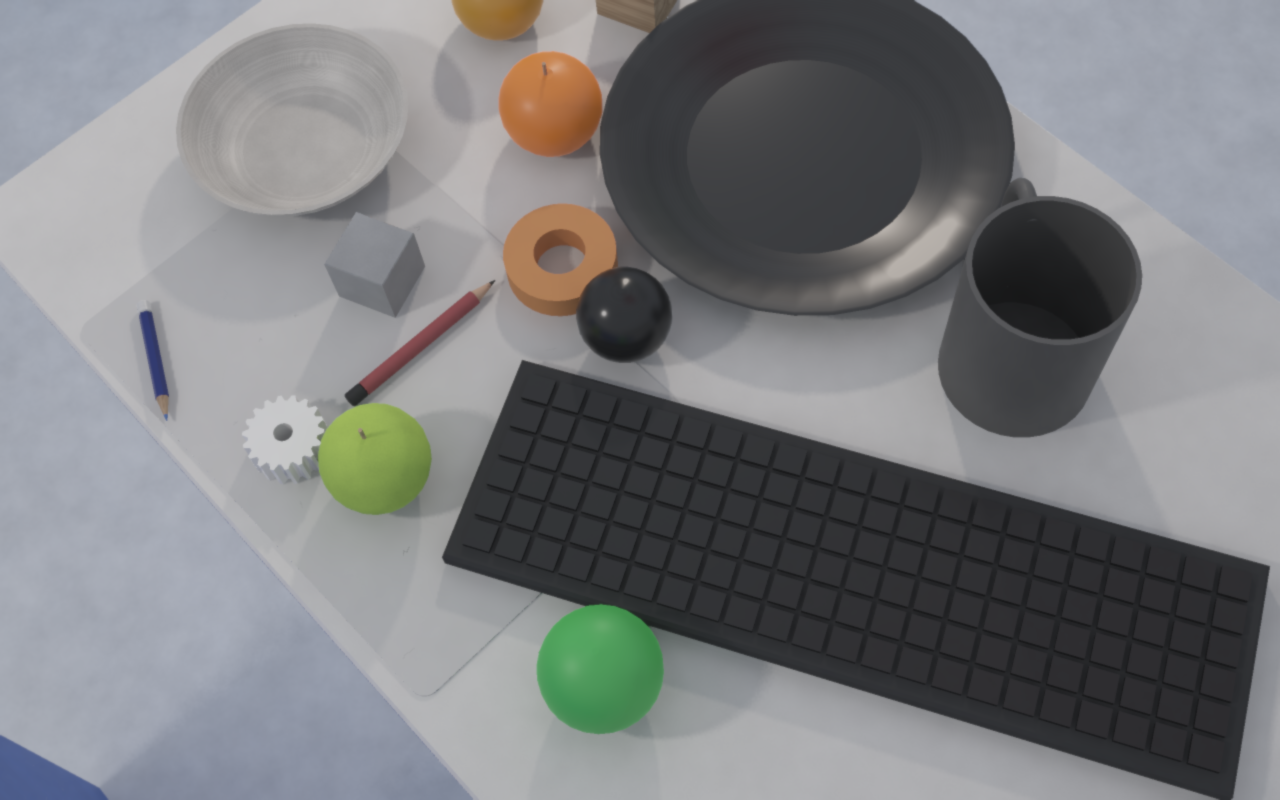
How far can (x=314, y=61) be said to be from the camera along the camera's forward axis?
0.985m

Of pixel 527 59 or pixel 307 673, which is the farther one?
pixel 307 673

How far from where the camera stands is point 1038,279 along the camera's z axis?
2.851 feet

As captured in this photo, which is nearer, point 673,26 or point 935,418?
point 935,418

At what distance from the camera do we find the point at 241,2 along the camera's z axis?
2184 mm

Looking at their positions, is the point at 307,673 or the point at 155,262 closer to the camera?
the point at 155,262

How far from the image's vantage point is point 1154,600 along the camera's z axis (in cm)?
79.8

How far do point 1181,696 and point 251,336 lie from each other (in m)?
0.572

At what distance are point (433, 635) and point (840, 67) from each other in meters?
0.453

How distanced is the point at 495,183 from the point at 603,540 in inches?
10.29

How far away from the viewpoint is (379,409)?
831 millimetres

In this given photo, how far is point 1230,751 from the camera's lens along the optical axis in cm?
76.4

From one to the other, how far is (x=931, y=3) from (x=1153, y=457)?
140.6 centimetres

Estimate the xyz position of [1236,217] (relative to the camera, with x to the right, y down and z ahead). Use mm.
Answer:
(777, -238, 1943)

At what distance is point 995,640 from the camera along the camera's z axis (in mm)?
793

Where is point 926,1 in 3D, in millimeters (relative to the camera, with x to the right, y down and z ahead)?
(408, -567, 2123)

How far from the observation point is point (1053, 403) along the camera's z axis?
0.823 m
